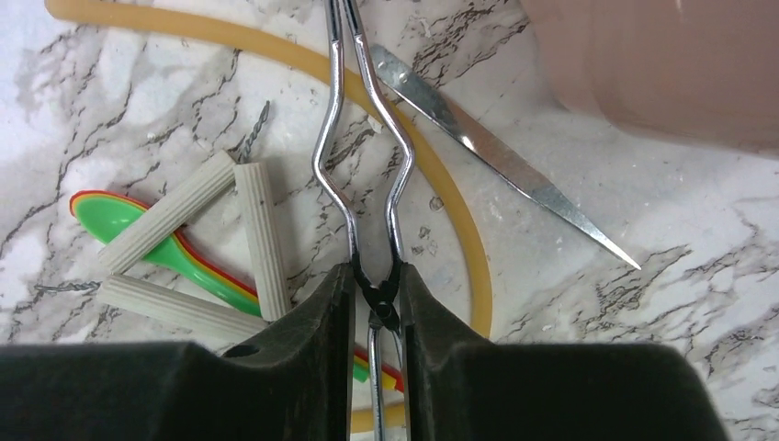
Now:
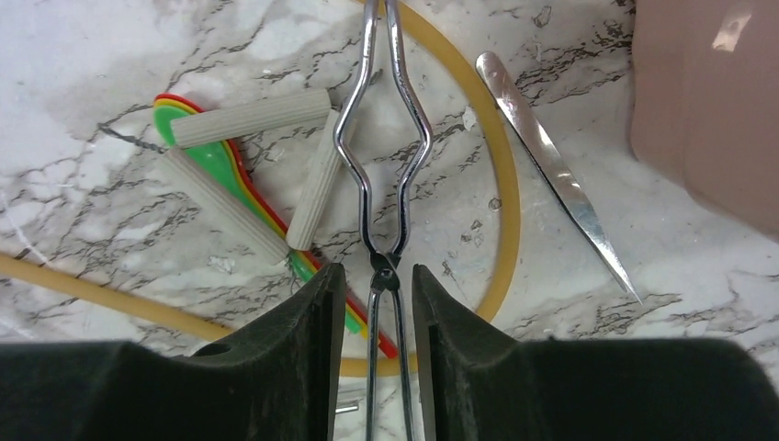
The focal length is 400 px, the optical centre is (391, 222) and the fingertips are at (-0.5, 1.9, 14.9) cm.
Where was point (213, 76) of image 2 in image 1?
[99, 156]
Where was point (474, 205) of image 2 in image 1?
[414, 211]
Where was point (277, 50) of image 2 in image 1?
[154, 111]
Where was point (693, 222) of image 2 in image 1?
[669, 160]
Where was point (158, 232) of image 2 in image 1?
[96, 333]
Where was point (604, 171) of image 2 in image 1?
[547, 132]
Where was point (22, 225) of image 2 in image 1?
out of view
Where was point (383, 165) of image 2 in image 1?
[300, 197]
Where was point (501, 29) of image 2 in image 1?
[377, 17]
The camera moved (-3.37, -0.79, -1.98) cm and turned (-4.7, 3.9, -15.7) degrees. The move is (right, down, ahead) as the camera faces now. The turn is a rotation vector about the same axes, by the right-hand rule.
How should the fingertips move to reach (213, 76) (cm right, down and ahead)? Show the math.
In image 1: (99, 156)
Lens distortion: small
Without the rotation = (99, 156) rotated by (4.7, -3.9, 15.7) degrees = (83, 30)
Disparity in x = 83 - 213 = -130 px
Pixels from centre = 83 - 391 = -308 px
Depth = (focal length · move right - pixels from centre · move ahead) / disparity = (400 · (-3.37) - (-308) · (-1.98)) / (-130) = (-1348 - 609.84) / (-130) = -1957.84 / (-130) = 15.1 cm
Right of the camera = (x - centre x) · depth / focal length = (213 - 391) · 15.1 / 400 = -6.7 cm
Down from the camera = (y - centre y) · depth / focal length = (76 - 222) · 15.1 / 400 = -5.5 cm
Offset = (right, down, depth) - fingertips = (-6.7, -5.5, 15.1) - (-0.5, 1.9, 14.9) = (-6.2, -7.4, 0.2) cm
Would closing now pinch that exact spot? no
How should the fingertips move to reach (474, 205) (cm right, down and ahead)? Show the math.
In image 1: (414, 211)
Lens distortion: small
Without the rotation = (414, 211) rotated by (4.7, -3.9, 15.7) degrees = (394, 181)
Disparity in x = 394 - 474 = -80 px
Pixels from centre = 394 - 391 = 3 px
Depth = (focal length · move right - pixels from centre · move ahead) / disparity = (400 · (-3.37) - 3 · (-1.98)) / (-80) = (-1348 - (-5.94)) / (-80) = -1342.06 / (-80) = 16.8 cm
Right of the camera = (x - centre x) · depth / focal length = (474 - 391) · 16.8 / 400 = 3.5 cm
Down from the camera = (y - centre y) · depth / focal length = (205 - 222) · 16.8 / 400 = -0.7 cm
Offset = (right, down, depth) - fingertips = (3.5, -0.7, 16.8) - (-0.5, 1.9, 14.9) = (4.0, -2.6, 1.9) cm
Would closing now pinch that exact spot? no
